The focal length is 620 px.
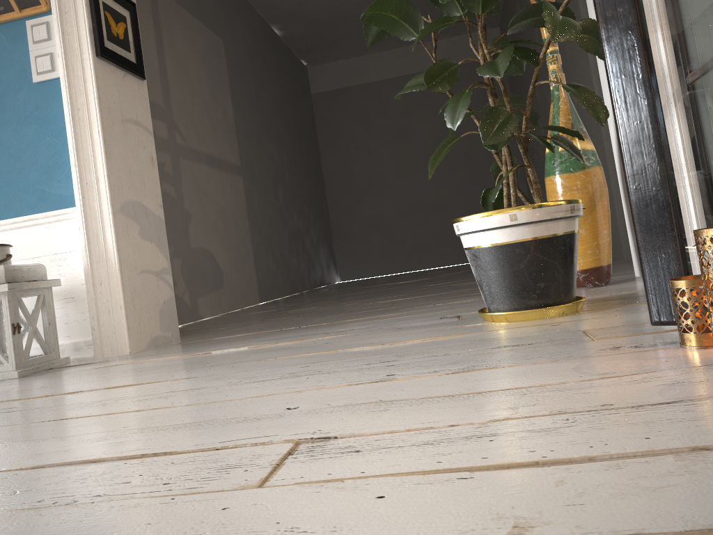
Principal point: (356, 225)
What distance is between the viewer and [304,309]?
3494mm

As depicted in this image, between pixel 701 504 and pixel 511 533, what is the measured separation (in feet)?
0.47

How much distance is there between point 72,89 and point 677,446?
244 centimetres

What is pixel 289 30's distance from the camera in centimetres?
714

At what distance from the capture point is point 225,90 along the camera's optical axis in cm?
514

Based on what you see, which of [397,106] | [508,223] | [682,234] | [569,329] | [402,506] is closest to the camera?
[402,506]

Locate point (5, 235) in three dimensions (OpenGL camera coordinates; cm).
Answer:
(-142, -4, -249)

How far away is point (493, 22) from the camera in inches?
311

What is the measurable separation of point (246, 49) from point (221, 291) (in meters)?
2.64

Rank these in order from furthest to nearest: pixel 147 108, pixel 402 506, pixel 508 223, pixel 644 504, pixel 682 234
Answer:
pixel 147 108, pixel 508 223, pixel 682 234, pixel 402 506, pixel 644 504

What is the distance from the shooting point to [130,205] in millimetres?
2523

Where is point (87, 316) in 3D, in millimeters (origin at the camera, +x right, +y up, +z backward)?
(-1054, -357, -2414)

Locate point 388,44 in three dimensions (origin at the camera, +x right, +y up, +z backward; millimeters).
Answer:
(427, 2381, -8132)

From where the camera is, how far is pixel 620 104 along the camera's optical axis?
1.19 metres

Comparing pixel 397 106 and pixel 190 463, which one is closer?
pixel 190 463

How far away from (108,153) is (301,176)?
4.85 m

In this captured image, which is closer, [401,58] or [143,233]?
[143,233]

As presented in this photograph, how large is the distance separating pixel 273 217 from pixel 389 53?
3559 mm

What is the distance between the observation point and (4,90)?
99.0 inches

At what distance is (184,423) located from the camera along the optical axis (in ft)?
3.20

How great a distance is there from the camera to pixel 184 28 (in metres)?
4.51

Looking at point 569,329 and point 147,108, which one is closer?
point 569,329

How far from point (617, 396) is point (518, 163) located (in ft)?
24.6
